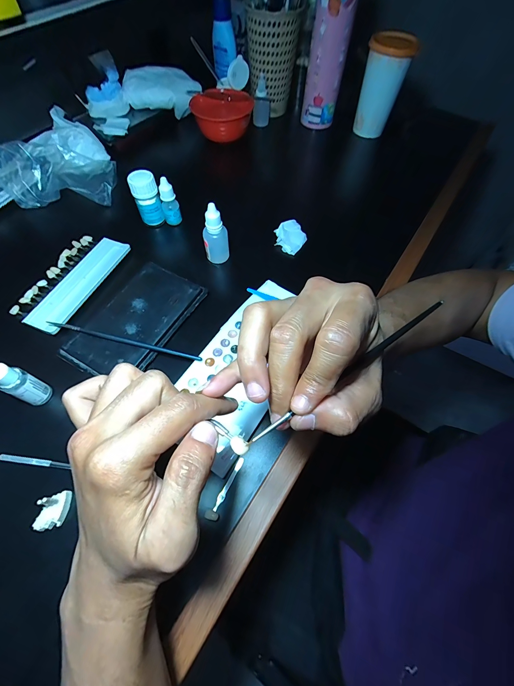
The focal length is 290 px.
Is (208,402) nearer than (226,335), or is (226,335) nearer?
(208,402)

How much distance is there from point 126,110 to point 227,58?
20.1cm

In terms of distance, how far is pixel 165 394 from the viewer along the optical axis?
0.589 ft

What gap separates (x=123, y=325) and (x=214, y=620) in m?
0.277

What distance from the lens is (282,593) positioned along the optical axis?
1.298 ft

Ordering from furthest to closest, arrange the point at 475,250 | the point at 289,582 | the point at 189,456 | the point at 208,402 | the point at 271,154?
the point at 475,250, the point at 271,154, the point at 289,582, the point at 208,402, the point at 189,456

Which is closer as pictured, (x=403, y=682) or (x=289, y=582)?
(x=403, y=682)

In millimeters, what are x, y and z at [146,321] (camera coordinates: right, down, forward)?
(-125, -25, 327)

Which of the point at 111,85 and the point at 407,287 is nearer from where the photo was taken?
the point at 407,287

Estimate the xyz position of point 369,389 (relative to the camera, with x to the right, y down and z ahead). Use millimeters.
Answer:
(69, 29, 178)

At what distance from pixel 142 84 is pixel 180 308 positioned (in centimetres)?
45.1

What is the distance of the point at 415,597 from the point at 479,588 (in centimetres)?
9.1

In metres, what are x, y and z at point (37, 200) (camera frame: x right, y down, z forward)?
(-0.320, -0.207, 0.422)

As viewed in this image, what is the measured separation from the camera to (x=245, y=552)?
9.28 inches

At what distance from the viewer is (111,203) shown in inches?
17.40

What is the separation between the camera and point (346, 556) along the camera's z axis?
423 mm

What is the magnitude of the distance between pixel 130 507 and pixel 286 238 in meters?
0.357

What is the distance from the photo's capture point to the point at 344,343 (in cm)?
14.6

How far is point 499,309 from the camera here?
0.304m

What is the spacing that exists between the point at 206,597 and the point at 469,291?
378 mm

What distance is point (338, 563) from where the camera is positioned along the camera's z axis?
0.423m

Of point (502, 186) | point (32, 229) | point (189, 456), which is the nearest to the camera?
point (189, 456)

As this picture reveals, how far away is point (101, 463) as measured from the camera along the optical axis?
0.136 m
